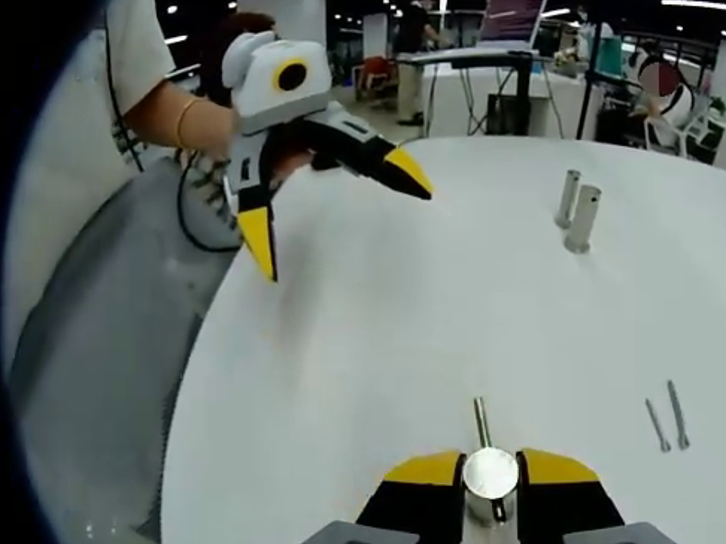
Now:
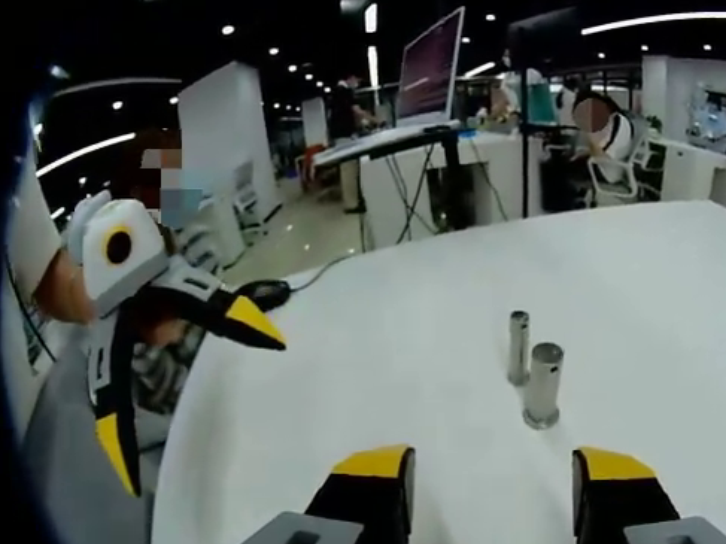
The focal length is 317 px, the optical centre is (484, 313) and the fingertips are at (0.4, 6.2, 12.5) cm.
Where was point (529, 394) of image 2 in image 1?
[571, 230]
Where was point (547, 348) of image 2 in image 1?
[592, 190]
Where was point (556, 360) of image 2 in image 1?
[595, 194]
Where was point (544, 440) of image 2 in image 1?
[578, 263]
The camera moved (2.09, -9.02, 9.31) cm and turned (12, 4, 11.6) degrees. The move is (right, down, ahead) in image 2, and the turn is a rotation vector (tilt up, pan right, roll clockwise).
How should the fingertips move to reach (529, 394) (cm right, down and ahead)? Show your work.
In image 1: (571, 230)
Lens distortion: too large to triangulate
Depth ≈ 20.3 cm
Right of the camera ≈ 3.0 cm
Down from the camera ≈ 5.4 cm
From the fingertips = (right, down, depth) − fingertips = (3.0, 5.4, 20.3) − (0.4, 6.2, 12.5) = (2.6, -0.8, 7.8) cm
Between the fingers? no
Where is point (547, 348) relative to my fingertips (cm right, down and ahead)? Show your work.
In image 1: (592, 190)
Lens distortion: too large to triangulate
Depth ≈ 18.5 cm
Right of the camera = (x − centre x) × depth ÷ focal length = (547 − 484) × 18.5 ÷ 317 = 3.7 cm
Down from the camera = (y − centre y) × depth ÷ focal length = (348 − 313) × 18.5 ÷ 317 = 2.0 cm
From the fingertips = (right, down, depth) − fingertips = (3.7, 2.0, 18.5) − (0.4, 6.2, 12.5) = (3.3, -4.2, 6.0) cm
Between the fingers? no
